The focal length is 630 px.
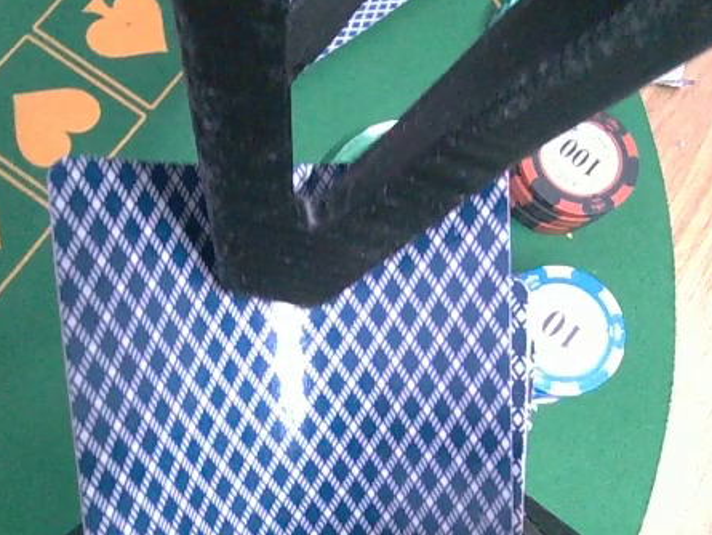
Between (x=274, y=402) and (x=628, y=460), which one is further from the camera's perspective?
(x=628, y=460)

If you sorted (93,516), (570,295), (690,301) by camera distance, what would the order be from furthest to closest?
(690,301), (570,295), (93,516)

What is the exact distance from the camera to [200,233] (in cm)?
7.2

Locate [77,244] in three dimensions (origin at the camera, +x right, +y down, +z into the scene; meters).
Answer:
(-0.031, -0.003, 0.069)

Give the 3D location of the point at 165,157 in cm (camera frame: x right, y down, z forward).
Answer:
(-6.6, -3.8, 21.6)

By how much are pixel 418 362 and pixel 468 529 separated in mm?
23

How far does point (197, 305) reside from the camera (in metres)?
0.07

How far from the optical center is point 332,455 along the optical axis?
78 mm

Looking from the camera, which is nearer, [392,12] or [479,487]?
[479,487]

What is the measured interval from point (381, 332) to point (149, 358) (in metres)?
0.03

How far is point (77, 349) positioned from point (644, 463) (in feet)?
0.63

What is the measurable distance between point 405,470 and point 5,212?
183 millimetres

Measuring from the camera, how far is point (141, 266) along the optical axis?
0.232 feet

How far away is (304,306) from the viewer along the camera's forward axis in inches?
3.00

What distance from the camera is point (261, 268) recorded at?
73 millimetres

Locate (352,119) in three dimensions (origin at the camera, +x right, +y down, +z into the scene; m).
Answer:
(-0.001, -0.052, 0.227)

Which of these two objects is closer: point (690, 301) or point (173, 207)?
point (173, 207)

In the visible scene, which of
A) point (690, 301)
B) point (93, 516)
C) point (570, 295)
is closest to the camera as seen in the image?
point (93, 516)

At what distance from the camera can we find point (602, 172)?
8.31 inches

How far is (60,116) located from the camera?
0.22 metres

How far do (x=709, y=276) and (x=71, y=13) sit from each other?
0.809 feet

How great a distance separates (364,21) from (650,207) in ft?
0.40

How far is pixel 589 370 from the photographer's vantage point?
190 mm
